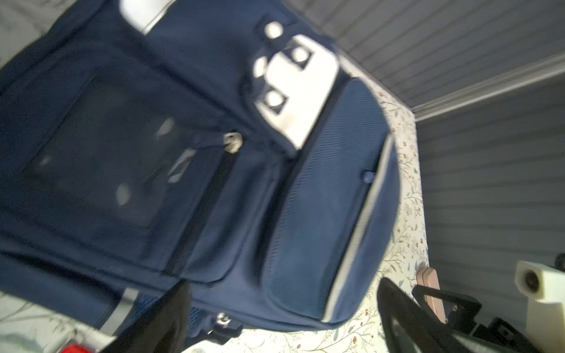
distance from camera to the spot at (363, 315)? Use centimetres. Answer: 40.7 cm
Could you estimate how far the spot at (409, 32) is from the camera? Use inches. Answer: 18.4 in
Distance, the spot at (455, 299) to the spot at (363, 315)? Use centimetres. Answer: 19.6 cm
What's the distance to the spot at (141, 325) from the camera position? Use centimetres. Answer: 6.7 cm
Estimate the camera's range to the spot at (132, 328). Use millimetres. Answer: 66 mm
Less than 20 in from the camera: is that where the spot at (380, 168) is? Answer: Yes
